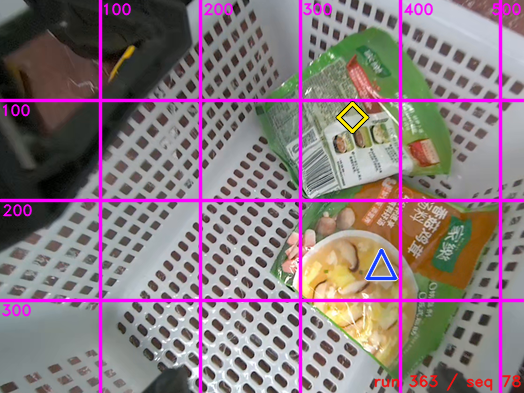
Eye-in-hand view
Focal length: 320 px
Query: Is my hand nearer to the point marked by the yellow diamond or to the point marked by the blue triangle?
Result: The point marked by the blue triangle.
